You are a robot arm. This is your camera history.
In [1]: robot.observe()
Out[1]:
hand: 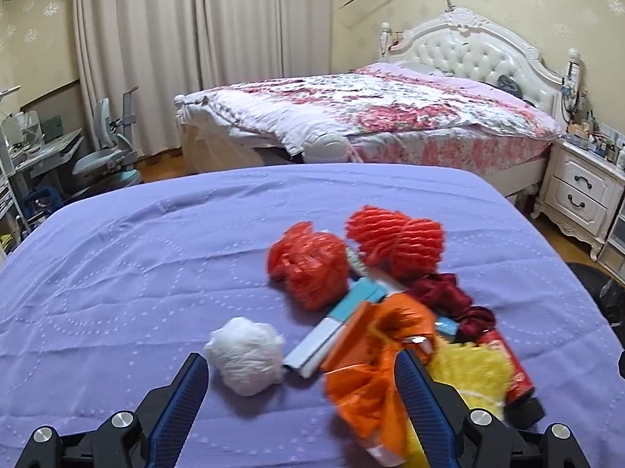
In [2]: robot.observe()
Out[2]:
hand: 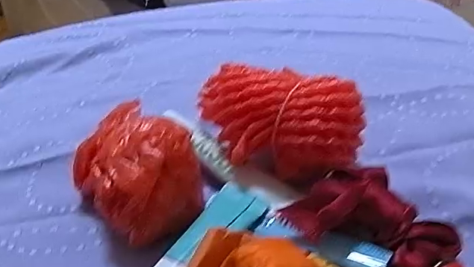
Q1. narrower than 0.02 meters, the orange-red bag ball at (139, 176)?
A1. No.

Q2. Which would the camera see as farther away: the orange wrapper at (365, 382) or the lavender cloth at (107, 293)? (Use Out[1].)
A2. For the orange wrapper at (365, 382) versus the lavender cloth at (107, 293), the deeper object is the lavender cloth.

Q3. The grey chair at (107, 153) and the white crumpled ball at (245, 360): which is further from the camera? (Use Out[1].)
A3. As for the grey chair at (107, 153) and the white crumpled ball at (245, 360), the farther away is the grey chair.

